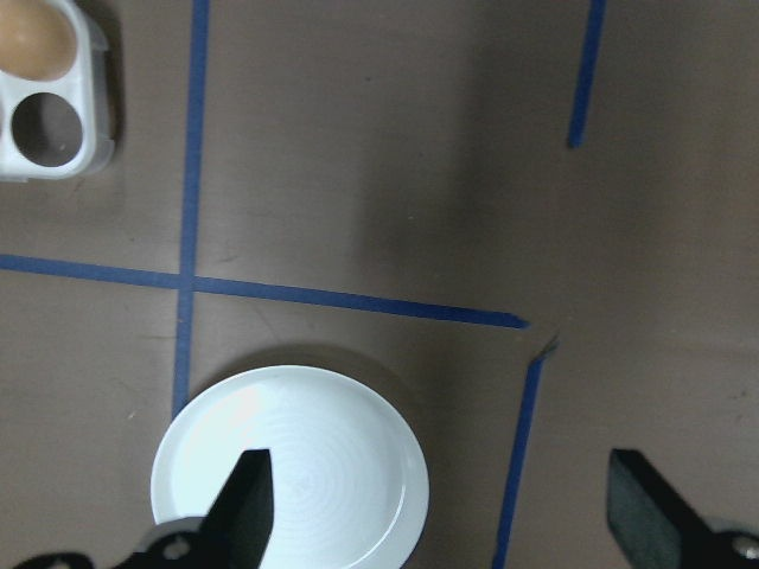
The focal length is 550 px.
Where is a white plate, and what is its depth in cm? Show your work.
Location: (351, 485)
Edges: (153, 467), (426, 467)
Apparent span = 426 - 153 = 273 px
Physical span: about 18.2 cm
Depth = focal length * physical span / apparent span = 550 * 18.2 / 273 = 36.7 cm
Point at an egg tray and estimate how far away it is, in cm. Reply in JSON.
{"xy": [43, 142], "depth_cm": 32.5}
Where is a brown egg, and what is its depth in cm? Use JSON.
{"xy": [38, 38], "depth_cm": 27.6}
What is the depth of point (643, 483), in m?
0.120
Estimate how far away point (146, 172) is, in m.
0.342
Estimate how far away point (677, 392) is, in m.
0.393
